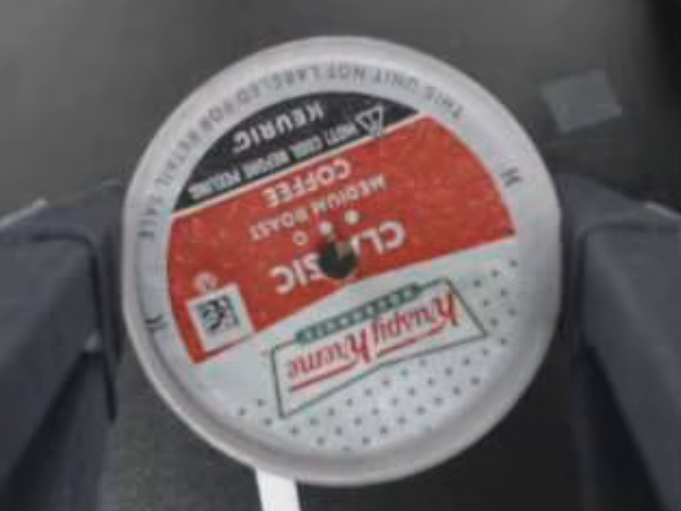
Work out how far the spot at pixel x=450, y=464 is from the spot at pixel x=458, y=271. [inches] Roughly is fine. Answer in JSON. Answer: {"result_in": 9}
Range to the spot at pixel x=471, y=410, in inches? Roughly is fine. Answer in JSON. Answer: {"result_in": 5}
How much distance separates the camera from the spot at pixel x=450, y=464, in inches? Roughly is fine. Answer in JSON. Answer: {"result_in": 14}
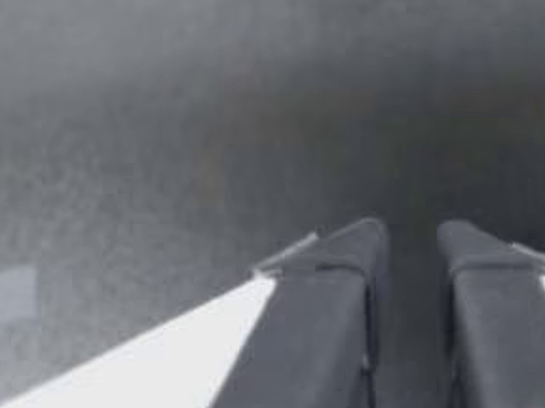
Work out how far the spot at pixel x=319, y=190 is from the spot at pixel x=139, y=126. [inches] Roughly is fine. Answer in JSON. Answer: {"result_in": 3}
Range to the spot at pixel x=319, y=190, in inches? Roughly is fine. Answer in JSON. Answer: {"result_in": 18}
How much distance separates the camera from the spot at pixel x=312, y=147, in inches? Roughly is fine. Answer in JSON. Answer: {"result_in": 18}
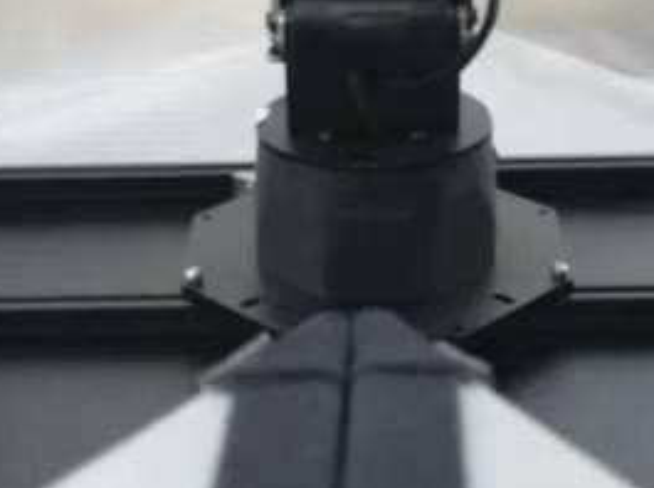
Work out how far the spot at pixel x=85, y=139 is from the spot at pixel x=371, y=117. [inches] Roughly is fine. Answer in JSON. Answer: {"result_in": 13}
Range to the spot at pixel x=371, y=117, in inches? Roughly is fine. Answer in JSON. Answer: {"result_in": 30}
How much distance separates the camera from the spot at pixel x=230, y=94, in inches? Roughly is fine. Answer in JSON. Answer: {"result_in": 43}
